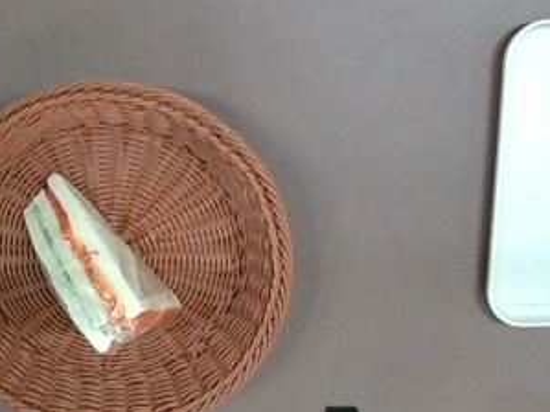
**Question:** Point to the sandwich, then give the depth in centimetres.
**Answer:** (98, 265), 50.9 centimeters

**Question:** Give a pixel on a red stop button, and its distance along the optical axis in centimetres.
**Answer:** I don't see any red stop button in this image.

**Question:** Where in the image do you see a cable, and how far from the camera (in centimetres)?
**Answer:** I can't spot any cable.

